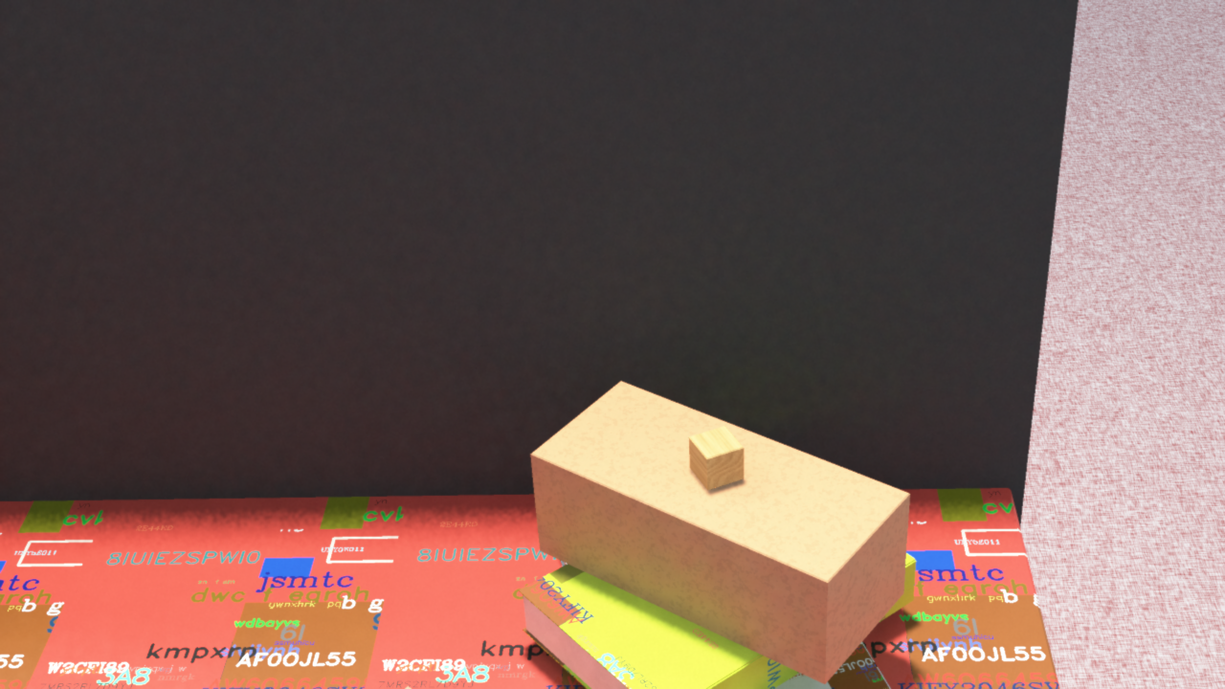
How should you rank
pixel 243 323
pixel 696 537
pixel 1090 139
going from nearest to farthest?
pixel 696 537
pixel 243 323
pixel 1090 139

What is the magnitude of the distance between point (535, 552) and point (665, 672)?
0.20 m

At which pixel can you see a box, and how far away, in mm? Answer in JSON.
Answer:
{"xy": [729, 545], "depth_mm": 1015}

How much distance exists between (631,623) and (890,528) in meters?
0.18

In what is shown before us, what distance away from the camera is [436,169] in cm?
111.9

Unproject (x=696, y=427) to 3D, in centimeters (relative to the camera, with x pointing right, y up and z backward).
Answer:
(5.5, -5.4, -110.7)

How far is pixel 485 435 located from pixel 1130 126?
261.5 cm

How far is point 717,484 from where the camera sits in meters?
1.05

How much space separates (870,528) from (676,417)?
16.4cm

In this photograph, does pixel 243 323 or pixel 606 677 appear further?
pixel 243 323

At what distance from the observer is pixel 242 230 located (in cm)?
115.1

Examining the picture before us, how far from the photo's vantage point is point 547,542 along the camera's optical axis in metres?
1.13

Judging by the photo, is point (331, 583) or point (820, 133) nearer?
point (820, 133)

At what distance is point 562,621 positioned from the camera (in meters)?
1.08

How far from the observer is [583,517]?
1090mm

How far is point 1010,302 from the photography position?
45.63 inches

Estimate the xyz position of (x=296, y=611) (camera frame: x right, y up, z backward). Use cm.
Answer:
(-21.9, -18.4, -117.4)

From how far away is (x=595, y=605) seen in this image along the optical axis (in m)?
1.09
